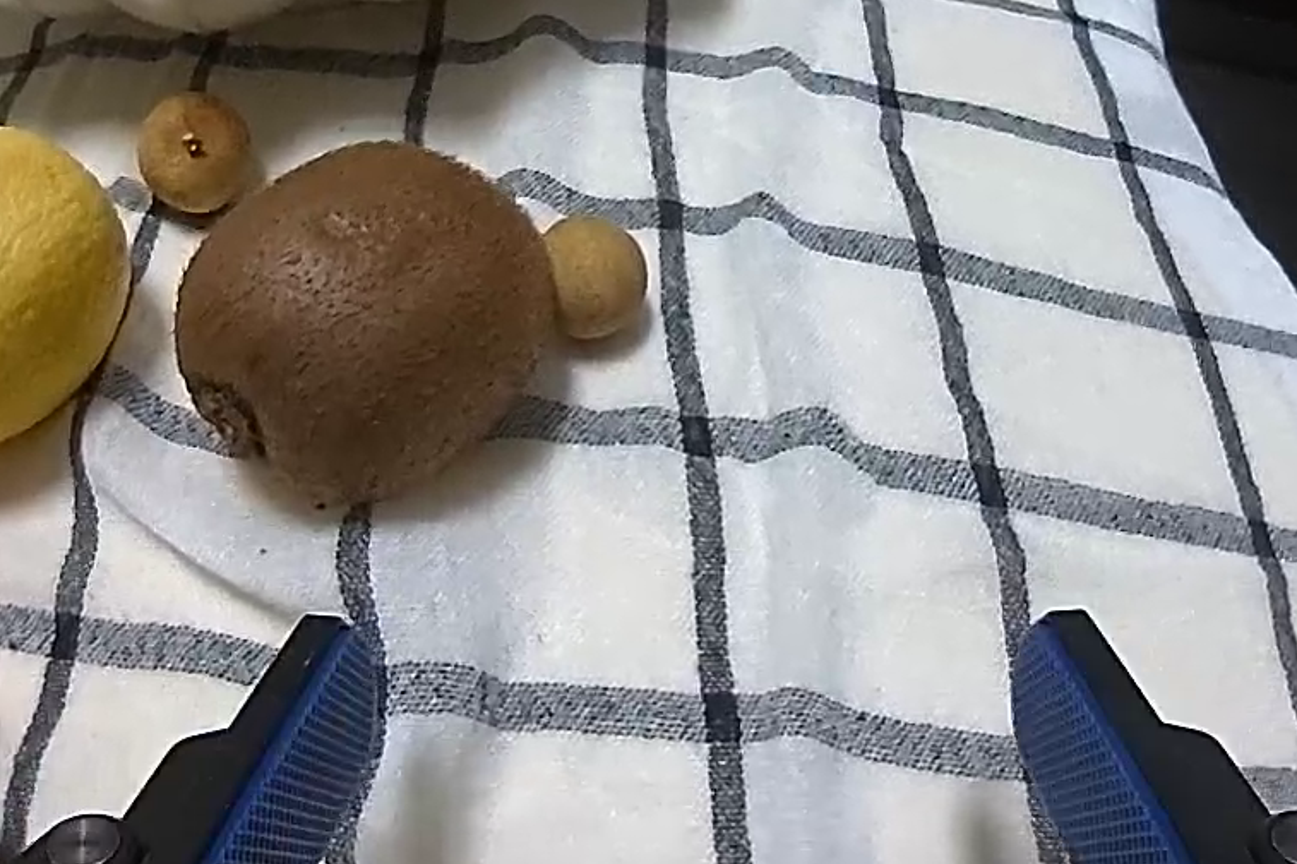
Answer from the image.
Which way, right or left, should you tell someone standing in front of the camera and facing it to turn so the kiwi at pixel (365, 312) is straight ahead?
right
If the camera pans left, does the kiwi leave the frame earlier or later than whatever is at the centre right now?
later
